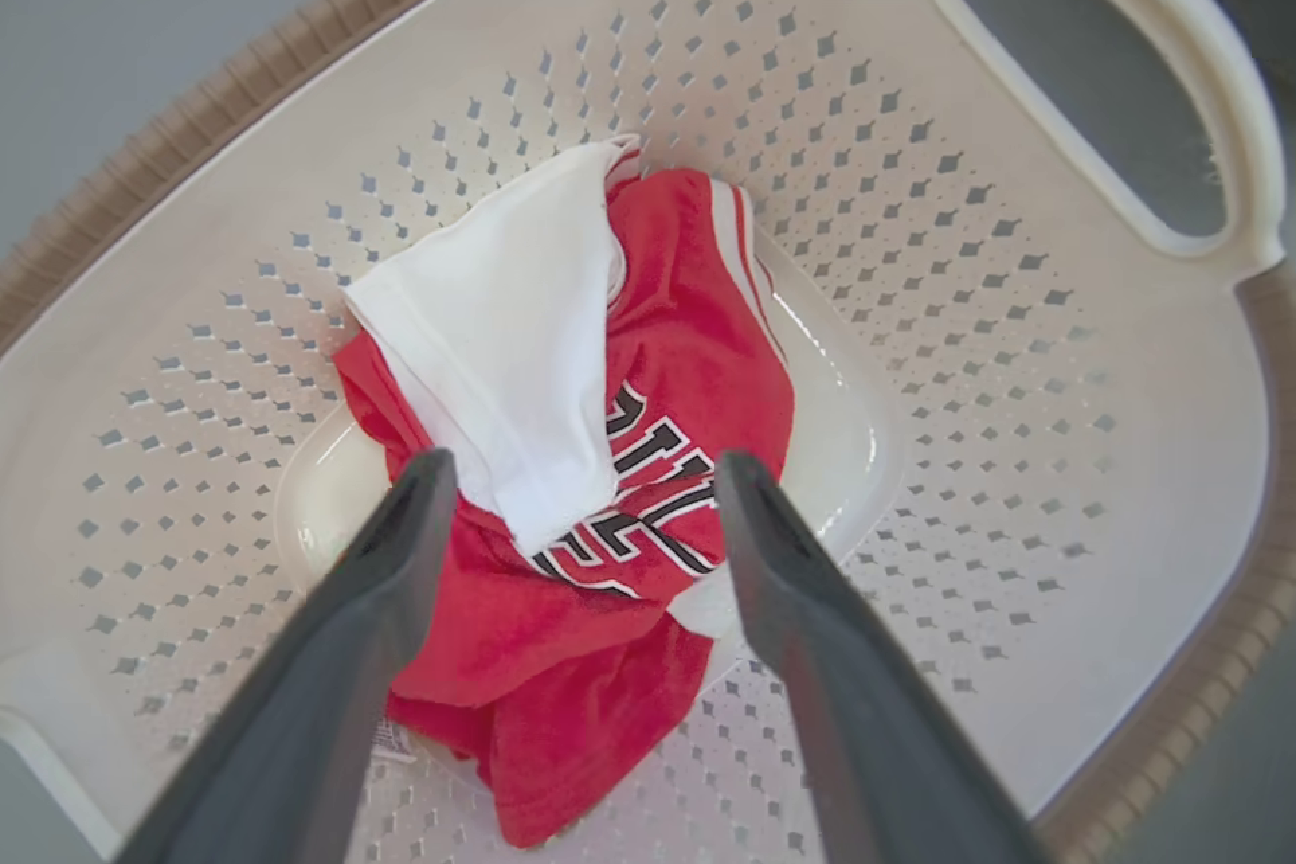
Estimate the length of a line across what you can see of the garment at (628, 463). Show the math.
Actual size ~ 21.9 cm
Opposite edges: (497, 813), (732, 188)
Apparent size = sqrt((732 - 497)**2 + (813 - 188)**2) = 668 px
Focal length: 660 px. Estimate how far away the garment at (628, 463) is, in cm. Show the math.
Depth = focal length * actual size / apparent size = 660 * 21.9 / 668 = 21.6 cm
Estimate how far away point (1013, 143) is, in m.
0.16
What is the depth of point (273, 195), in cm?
16.7
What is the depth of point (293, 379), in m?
0.23
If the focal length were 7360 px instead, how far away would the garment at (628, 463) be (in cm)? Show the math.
Depth = focal length * actual size / apparent size = 7360 * 21.9 / 668 = 241.3 cm
